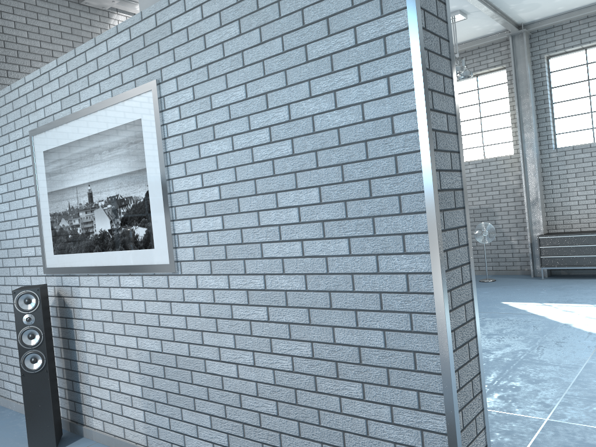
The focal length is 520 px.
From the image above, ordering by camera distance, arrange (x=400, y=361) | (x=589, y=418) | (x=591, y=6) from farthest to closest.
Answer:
1. (x=591, y=6)
2. (x=589, y=418)
3. (x=400, y=361)

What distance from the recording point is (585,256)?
298 inches

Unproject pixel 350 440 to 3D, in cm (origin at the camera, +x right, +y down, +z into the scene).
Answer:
(21, 88, 209)

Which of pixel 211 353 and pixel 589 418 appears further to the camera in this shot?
pixel 589 418

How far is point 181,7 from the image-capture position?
2545 millimetres

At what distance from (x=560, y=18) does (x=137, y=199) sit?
24.8 feet

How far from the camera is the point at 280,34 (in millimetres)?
2167

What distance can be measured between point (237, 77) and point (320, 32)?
0.48 meters

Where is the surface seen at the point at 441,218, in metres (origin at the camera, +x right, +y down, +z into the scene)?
(0.51, -0.02, 1.83)

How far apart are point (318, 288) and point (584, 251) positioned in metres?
6.81

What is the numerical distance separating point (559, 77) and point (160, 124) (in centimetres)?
763

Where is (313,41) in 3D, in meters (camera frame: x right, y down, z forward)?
(0.06, -0.73, 2.06)

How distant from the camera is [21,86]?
369 centimetres

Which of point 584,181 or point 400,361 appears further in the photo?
point 584,181

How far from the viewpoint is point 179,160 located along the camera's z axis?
8.67 feet

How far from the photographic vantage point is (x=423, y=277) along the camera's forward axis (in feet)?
6.03

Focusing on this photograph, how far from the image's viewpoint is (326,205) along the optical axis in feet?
6.82

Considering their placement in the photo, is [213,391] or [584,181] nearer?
[213,391]

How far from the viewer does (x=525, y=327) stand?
204 inches

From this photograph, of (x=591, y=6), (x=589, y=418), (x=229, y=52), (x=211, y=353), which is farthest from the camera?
(x=591, y=6)

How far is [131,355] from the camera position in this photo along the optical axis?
10.00 ft

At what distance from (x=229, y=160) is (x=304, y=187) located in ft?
1.53

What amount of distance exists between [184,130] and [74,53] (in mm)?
1171
